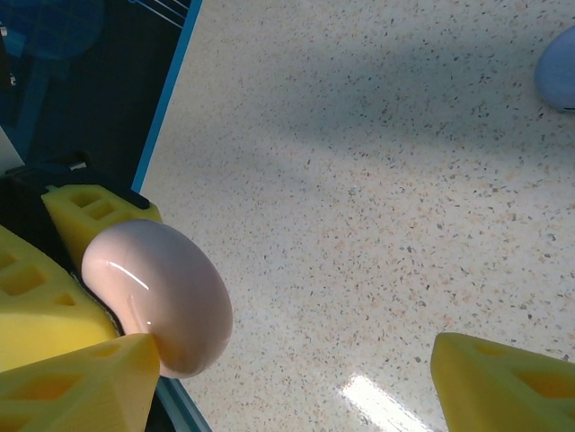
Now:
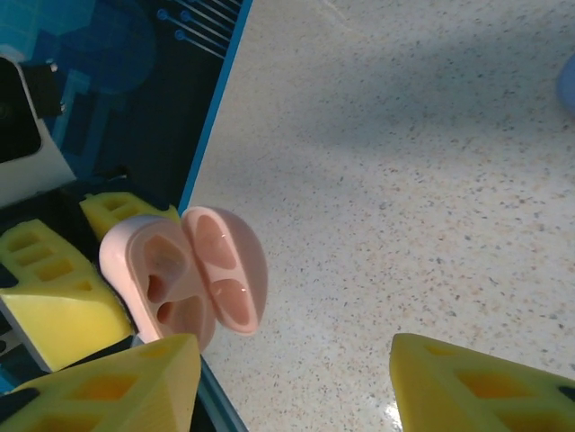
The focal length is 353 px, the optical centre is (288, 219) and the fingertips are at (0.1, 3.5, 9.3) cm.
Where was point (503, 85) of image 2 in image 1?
[479, 69]
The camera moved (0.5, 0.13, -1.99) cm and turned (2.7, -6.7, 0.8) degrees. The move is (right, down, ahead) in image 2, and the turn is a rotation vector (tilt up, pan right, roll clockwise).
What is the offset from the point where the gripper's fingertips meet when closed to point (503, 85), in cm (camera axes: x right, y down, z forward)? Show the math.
Match in image 1: (479, 69)
Lens distortion: small
With the camera's turn undone = (479, 69) rotated by (-2.7, 6.7, -0.8) degrees = (529, 75)
Parallax in x = 529 - 503 = 26 px
Pixels from centre = 529 - 288 = 241 px
Depth = (focal length × move right - pixels from centre × move ahead) / parallax = (353 × 0.5 - 241 × (-1.99)) / 26 = (176.5 - (-479.59)) / 26 = 656.09 / 26 = 25.2 cm
Right of the camera ≈ 15.6 cm
Down from the camera ≈ -9.7 cm
From the fingertips = (right, down, depth) - fingertips = (15.6, -9.7, 25.2) - (0.1, 3.5, 9.3) = (15.5, -13.2, 15.9) cm
If I closed now, would that point be between the fingertips? no
